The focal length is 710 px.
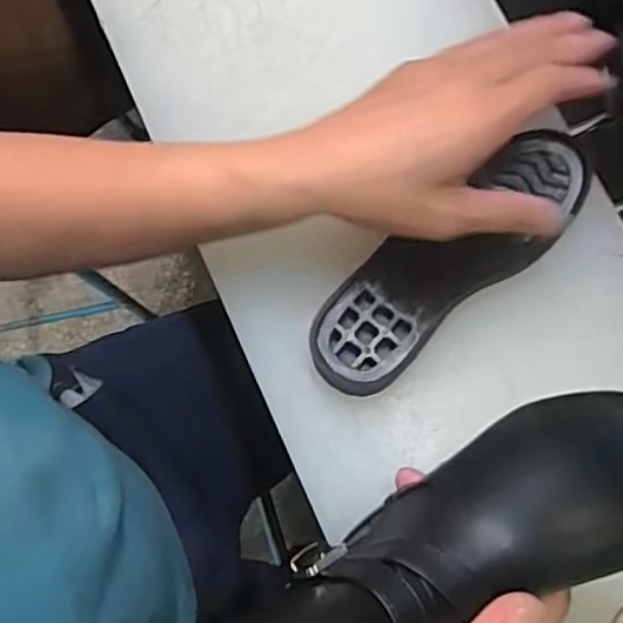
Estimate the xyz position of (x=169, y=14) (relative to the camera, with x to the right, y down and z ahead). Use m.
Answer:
(-0.099, -0.201, 0.498)

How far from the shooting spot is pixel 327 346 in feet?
1.337

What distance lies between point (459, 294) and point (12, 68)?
1.616ft

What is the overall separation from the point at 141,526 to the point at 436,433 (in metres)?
0.180

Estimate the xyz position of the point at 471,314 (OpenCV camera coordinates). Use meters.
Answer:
(0.093, 0.004, 0.428)

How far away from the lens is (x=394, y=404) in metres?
0.423

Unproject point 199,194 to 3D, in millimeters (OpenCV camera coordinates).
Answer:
(-60, -60, 377)

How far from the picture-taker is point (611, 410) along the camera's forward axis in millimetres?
285

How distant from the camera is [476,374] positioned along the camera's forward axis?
42.4 cm

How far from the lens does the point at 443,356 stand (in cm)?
42.6

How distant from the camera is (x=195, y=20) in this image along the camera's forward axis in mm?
495

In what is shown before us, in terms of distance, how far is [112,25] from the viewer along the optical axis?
49.4 cm

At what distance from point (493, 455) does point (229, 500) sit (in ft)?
0.927

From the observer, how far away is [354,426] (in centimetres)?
42.1

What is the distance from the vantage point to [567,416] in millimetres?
297
